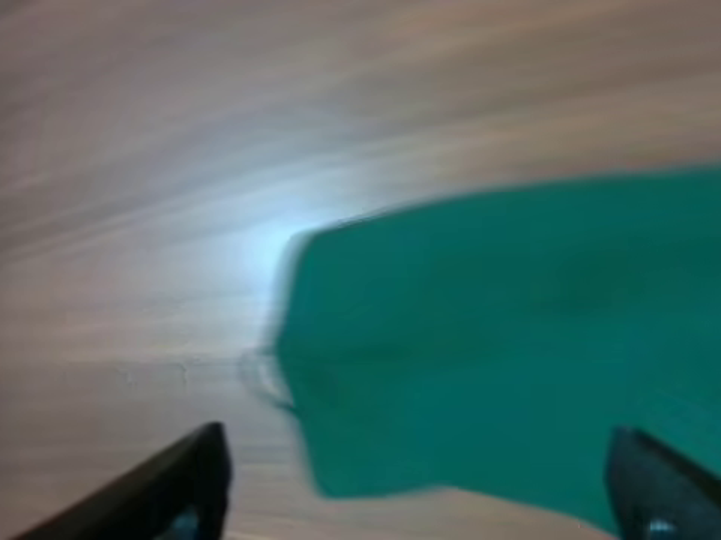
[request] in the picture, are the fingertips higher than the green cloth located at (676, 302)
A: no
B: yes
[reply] A: no
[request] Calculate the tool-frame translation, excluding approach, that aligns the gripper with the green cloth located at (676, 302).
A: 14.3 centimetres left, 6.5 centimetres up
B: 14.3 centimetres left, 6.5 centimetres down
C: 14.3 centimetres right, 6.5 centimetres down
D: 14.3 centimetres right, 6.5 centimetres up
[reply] C: 14.3 centimetres right, 6.5 centimetres down
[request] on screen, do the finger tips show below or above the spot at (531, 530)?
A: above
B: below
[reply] A: above
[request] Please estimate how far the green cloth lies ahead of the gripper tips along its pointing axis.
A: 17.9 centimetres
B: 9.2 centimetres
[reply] A: 17.9 centimetres
